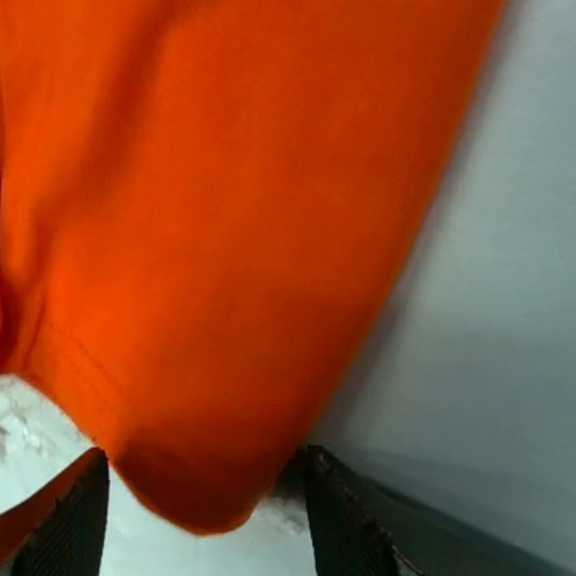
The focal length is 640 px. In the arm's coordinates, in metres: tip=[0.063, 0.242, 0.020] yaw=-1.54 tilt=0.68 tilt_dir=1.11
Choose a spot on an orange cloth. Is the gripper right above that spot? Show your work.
Orange cloth: at (142, 192)
Where the gripper would land: (208, 450)
Gap right in the image ≈ -0.018 m
Gap up in the image ≈ 0.056 m
Image right, in the arm's axes = (cos(yaw), sin(yaw)) = (cos(-1.54), sin(-1.54)) = (0.031, -1.000)
Image up, in the arm's axes = (-sin(yaw), cos(yaw)) = (1.000, 0.031)
Move = gap right × image right + gap up × image up = -0.018 × (0.031, -1.000) + 0.056 × (1.000, 0.031) = (0.055, 0.020) m
Goal = tip + move = (0.063, 0.242) + (0.055, 0.020) = (0.118, 0.262) m
Length of the move = √(0.055² + 0.020²) = 0.059 m
Lined up (within 0.02 m)? 0.059 ≥ 0.02, so no
